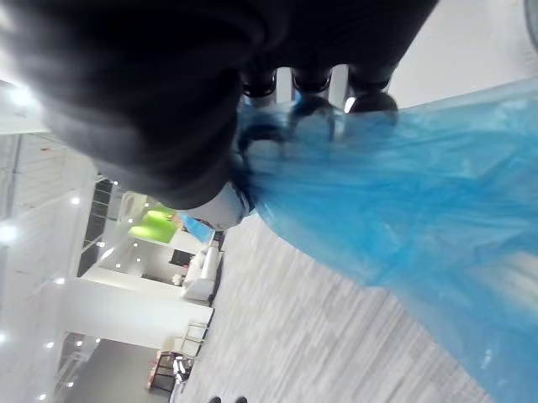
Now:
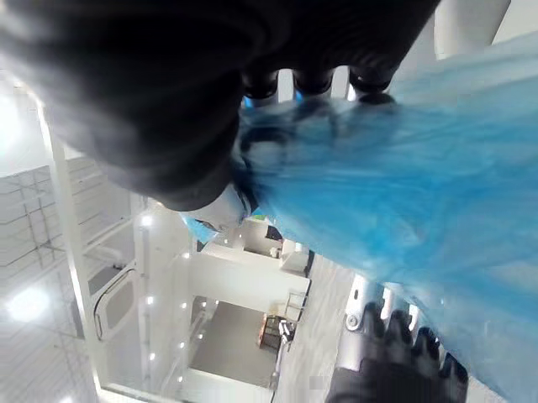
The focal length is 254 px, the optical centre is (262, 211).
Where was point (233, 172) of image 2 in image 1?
on the gripper
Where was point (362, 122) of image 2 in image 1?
moved
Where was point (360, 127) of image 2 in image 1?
moved
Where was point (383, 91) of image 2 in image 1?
on the gripper
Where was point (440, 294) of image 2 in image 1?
moved
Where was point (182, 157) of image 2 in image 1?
on the gripper
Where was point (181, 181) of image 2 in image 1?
on the gripper
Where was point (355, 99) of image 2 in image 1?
on the gripper
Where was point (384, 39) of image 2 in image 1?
on the gripper
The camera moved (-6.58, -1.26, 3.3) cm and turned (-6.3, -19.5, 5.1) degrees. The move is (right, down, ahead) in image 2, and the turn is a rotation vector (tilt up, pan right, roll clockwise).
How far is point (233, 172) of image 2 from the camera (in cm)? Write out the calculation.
In image 1: it moves with the camera, so can't triangulate
Depth by eye ≈ 9.9 cm
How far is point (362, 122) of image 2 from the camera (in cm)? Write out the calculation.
In image 1: it moved, so can't triangulate
Depth by eye ≈ 9.8 cm
